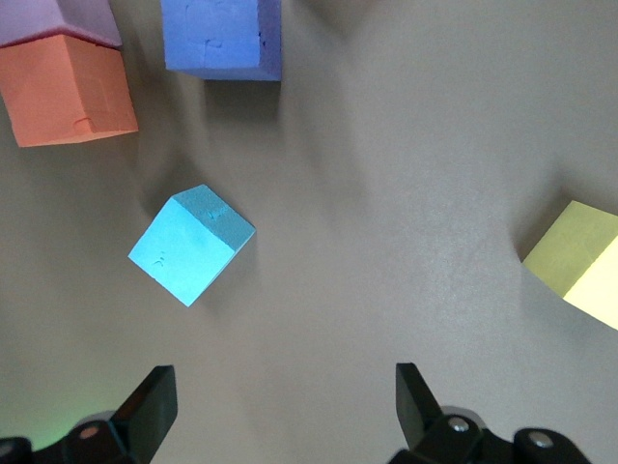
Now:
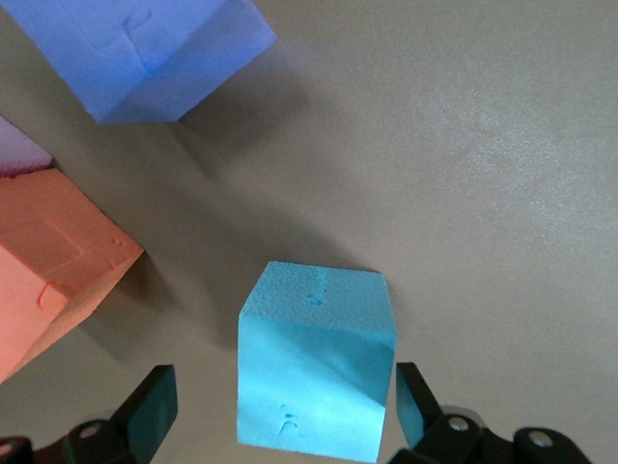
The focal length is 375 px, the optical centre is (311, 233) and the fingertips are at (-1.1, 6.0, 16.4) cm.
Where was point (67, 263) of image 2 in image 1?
[99, 112]
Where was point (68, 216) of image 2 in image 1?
[111, 85]
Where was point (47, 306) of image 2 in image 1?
[77, 129]
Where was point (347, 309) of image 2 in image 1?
[222, 229]
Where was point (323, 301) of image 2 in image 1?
[215, 219]
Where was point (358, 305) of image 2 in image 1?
[229, 232]
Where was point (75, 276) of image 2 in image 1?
[99, 122]
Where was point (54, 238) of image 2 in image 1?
[99, 93]
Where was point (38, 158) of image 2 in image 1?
[114, 40]
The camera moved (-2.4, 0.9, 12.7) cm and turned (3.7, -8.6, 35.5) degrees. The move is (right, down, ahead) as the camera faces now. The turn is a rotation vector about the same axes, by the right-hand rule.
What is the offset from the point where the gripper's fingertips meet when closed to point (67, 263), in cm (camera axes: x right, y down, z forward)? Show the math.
Same point in image 1: (99, 112)
Lens distortion: small
Without the rotation = (99, 112) rotated by (-3.7, 8.6, -35.5) degrees = (146, 261)
Shift in x = 146 − 67 = 79 px
Pixels from centre = 146 − 311 = -165 px
Depth = (focal length × move right − pixels from centre × move ahead) / shift = (375 × (-2.4) − (-165) × 12.7) / 79 = (-900 − (-2095.5)) / 79 = 1195.5 / 79 = 15.1 cm
Right of the camera = (x − centre x) × depth / focal length = (67 − 311) × 15.1 / 375 = -9.8 cm
Down from the camera = (y − centre y) × depth / focal length = (263 − 233) × 15.1 / 375 = 1.2 cm
Offset = (right, down, depth) − fingertips = (-9.8, 1.2, 15.1) − (-1.1, 6.0, 16.4) = (-8.7, -4.8, -1.3) cm
Would the fingertips close on that exact spot? no
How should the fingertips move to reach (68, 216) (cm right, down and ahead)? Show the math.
Same point in image 1: (111, 85)
Lens distortion: small
Without the rotation = (111, 85) rotated by (-3.7, 8.6, -35.5) degrees = (141, 235)
Shift in x = 141 − 68 = 73 px
Pixels from centre = 141 − 311 = -170 px
Depth = (focal length × move right − pixels from centre × move ahead) / shift = (375 × (-2.4) − (-170) × 12.7) / 73 = (-900 − (-2159)) / 73 = 1259 / 73 = 17.2 cm
Right of the camera = (x − centre x) × depth / focal length = (68 − 311) × 17.2 / 375 = -11.1 cm
Down from the camera = (y − centre y) × depth / focal length = (216 − 233) × 17.2 / 375 = -0.8 cm
Offset = (right, down, depth) − fingertips = (-11.1, -0.8, 17.2) − (-1.1, 6.0, 16.4) = (-10.0, -6.8, 0.8) cm
Would the fingertips close on that exact spot? no
